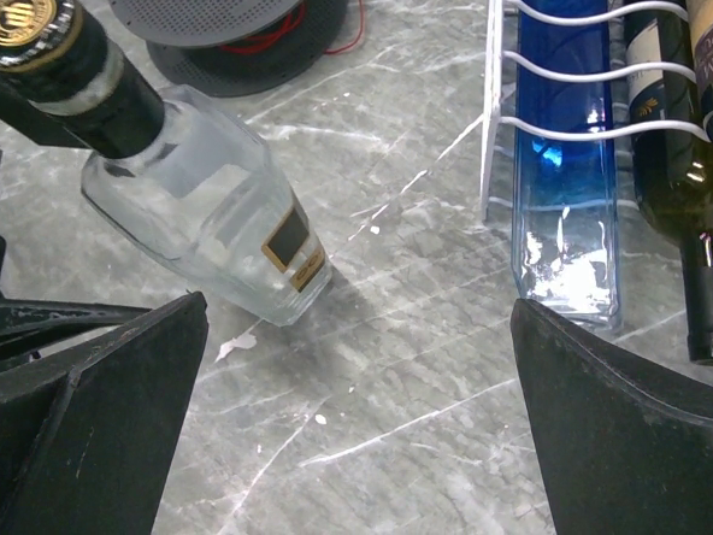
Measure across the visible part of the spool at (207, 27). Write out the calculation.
True size: about 17.8 cm
Edge pixels: (127, 27), (341, 27)
Apparent size = 341 - 127 = 214 px
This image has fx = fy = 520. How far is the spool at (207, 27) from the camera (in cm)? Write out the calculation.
Depth = focal length * true size / apparent size = 520 * 17.8 / 214 = 43.3 cm
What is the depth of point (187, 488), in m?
0.354
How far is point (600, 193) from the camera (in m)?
0.306
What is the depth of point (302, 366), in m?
0.372
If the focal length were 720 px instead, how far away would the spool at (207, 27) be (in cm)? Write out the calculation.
Depth = focal length * true size / apparent size = 720 * 17.8 / 214 = 59.9 cm
